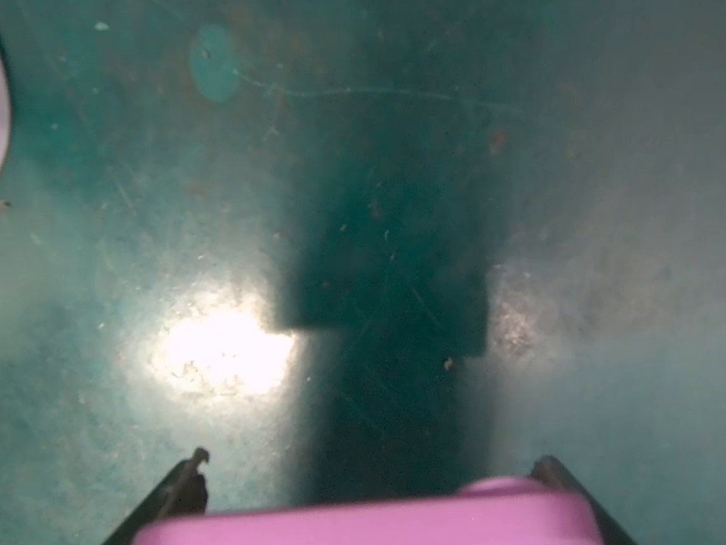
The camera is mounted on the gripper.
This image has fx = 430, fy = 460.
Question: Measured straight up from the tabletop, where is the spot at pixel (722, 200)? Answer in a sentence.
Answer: The spot at pixel (722, 200) is 0 mm above the tabletop.

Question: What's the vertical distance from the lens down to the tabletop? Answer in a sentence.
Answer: The camera is 101 mm above the tabletop.

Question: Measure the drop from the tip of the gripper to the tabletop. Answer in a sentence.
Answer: To bring its tips level with the tabletop, the hand must descend 30 mm.

